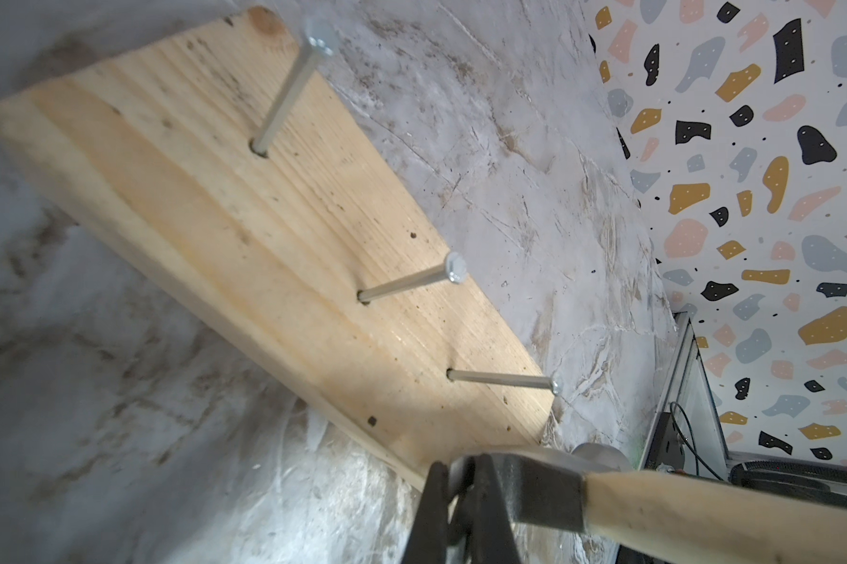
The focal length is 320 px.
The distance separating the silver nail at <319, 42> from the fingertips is 10.4 cm.
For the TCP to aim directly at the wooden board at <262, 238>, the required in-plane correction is 5.3 cm left and 6.0 cm up.
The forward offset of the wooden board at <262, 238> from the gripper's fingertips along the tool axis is 2.7 cm.
